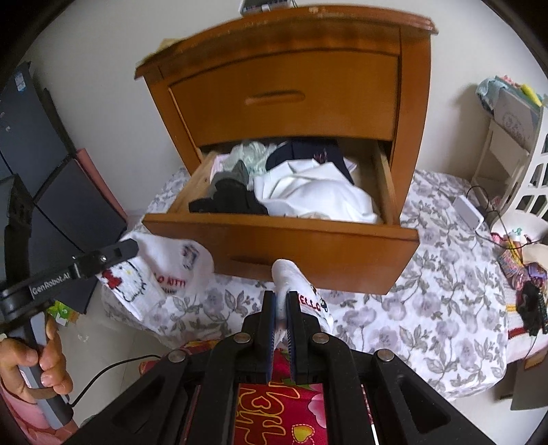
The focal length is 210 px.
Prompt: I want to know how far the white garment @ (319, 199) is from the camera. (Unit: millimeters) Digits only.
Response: 255

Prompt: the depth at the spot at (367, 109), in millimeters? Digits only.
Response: 247

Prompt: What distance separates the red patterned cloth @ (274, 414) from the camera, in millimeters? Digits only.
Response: 176

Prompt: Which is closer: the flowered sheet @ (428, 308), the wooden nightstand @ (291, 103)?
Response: wooden nightstand

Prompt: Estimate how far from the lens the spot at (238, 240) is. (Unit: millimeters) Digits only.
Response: 254

